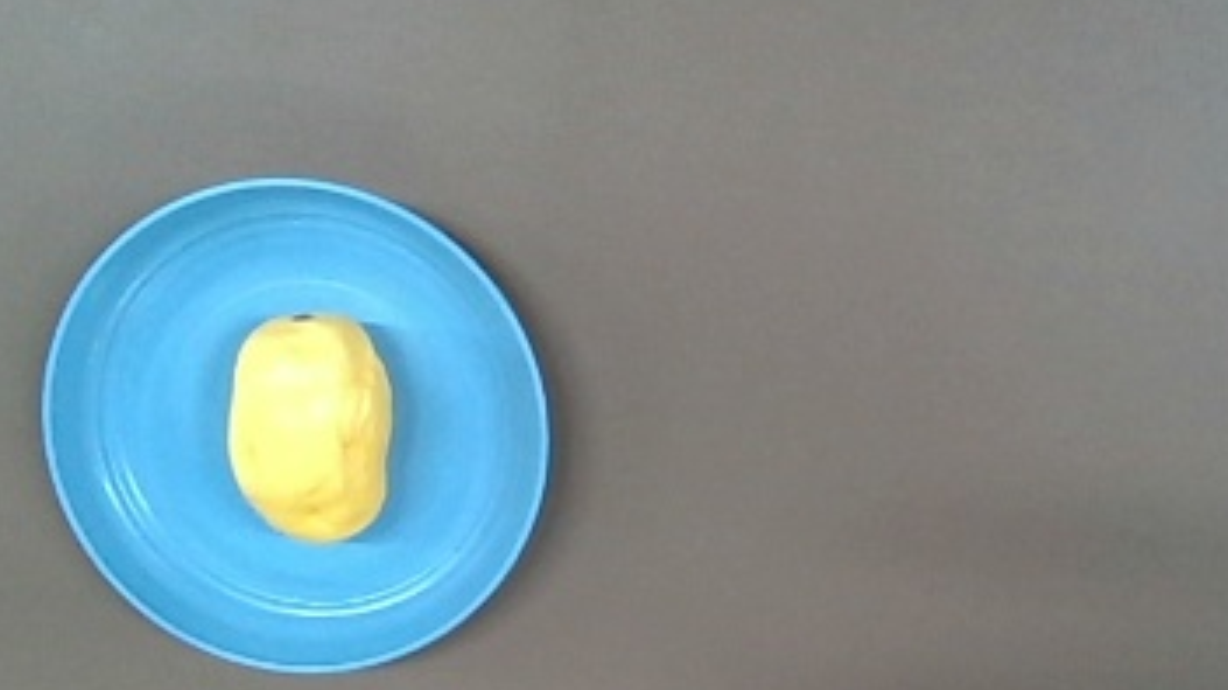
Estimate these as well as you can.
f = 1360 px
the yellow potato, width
The yellow potato: about 5.9 cm.
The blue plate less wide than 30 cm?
Yes.
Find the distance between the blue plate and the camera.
Somewhere near 53.3 cm.
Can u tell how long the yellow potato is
Around 8.5 cm long.
